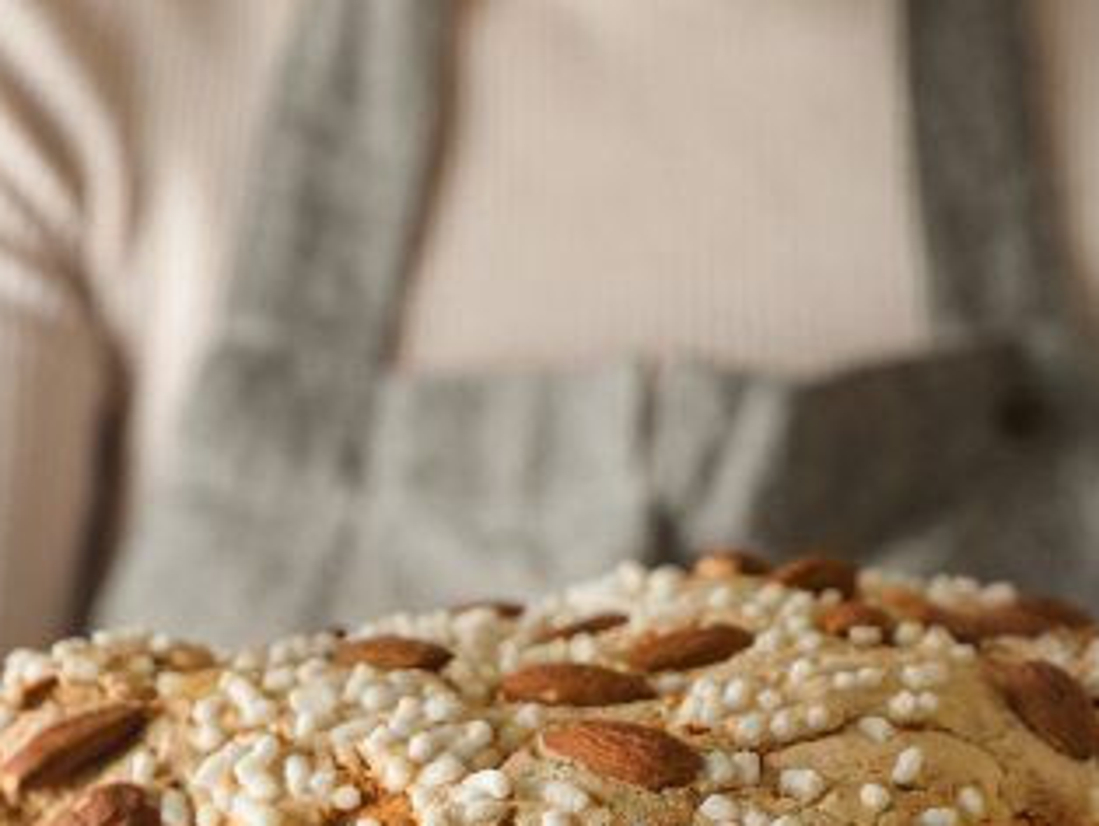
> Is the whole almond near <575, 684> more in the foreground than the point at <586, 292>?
yes
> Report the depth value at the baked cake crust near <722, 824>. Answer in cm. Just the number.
46.8
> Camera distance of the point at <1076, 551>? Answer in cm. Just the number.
69.0
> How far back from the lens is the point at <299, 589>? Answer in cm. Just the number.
67.7
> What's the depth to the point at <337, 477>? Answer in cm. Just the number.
68.2
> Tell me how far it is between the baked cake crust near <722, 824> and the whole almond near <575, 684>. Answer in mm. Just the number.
38
